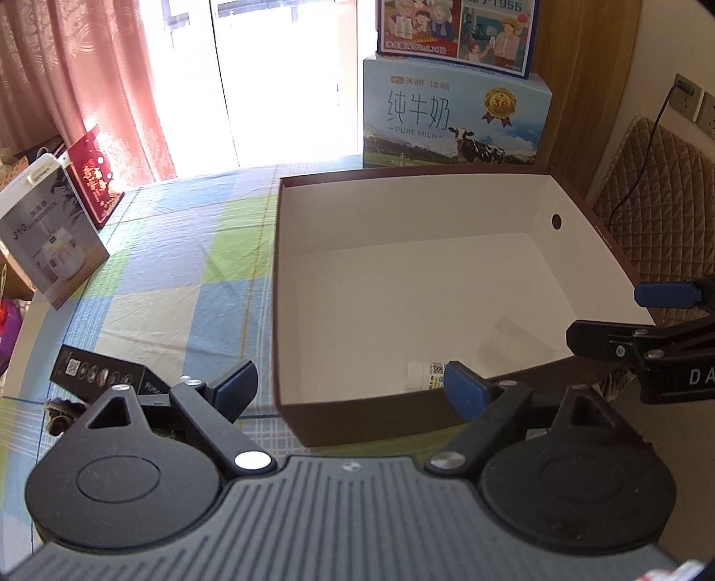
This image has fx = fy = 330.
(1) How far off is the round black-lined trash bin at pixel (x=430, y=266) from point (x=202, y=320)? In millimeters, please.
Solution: Not in frame.
(2) Locate a black carton with one point.
Solution: (x=101, y=373)
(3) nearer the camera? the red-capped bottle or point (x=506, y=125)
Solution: Not in the image.
(4) Between point (x=458, y=157) and point (x=259, y=142), how far is it? In millimeters, please.
Solution: 1364 mm.
